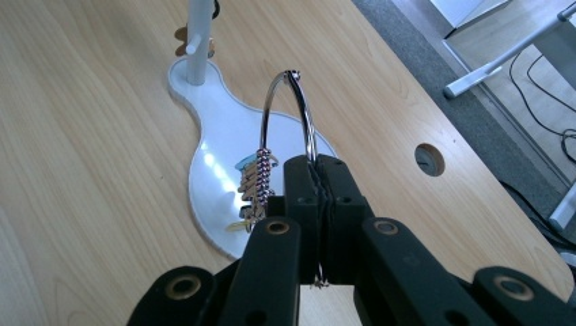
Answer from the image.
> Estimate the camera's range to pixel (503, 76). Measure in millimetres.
Estimated at 1697 millimetres.
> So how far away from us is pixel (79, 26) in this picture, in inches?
It's 12.6 inches away.
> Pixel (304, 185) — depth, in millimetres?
91 millimetres, roughly.
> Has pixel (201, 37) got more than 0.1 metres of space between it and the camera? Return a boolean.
True
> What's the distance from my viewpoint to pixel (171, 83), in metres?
About 0.313 metres from the camera.
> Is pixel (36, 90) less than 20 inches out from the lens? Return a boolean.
True
